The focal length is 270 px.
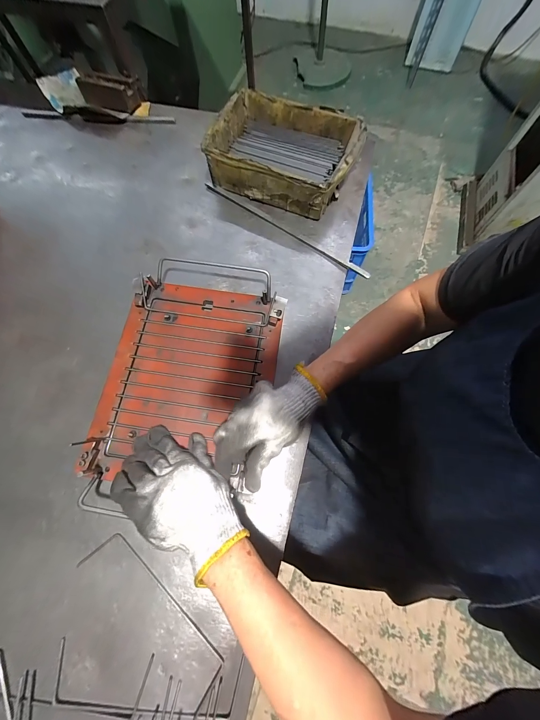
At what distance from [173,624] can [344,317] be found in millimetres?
1127

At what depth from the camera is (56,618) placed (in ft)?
1.052

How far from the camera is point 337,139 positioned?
50.4cm

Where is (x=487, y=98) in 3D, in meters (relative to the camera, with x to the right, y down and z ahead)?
(1.233, -1.487, 1.541)

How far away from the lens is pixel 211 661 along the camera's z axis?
0.313 metres

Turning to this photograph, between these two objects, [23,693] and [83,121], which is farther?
[83,121]

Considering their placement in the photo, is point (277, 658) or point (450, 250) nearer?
point (277, 658)

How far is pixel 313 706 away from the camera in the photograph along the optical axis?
19.5cm

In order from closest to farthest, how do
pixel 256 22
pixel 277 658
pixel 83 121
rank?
pixel 277 658 → pixel 83 121 → pixel 256 22

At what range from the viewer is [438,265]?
50.94 inches

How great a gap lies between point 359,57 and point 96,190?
7.113ft

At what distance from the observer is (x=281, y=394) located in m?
0.324

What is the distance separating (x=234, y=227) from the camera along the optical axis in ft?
1.636

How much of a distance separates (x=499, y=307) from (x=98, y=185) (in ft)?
2.246

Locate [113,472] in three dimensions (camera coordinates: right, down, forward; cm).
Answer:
(-21.0, 15.1, 36.3)

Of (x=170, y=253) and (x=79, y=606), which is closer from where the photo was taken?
(x=79, y=606)

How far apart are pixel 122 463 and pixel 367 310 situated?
3.740 ft

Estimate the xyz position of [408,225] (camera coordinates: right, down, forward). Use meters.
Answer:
(0.690, -0.674, 1.357)

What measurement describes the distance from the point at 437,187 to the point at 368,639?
196.7cm

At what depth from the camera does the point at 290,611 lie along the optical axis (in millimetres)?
237

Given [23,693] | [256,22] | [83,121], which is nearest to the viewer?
[23,693]

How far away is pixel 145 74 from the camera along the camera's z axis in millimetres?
1514

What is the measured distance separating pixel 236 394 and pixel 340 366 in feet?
0.509
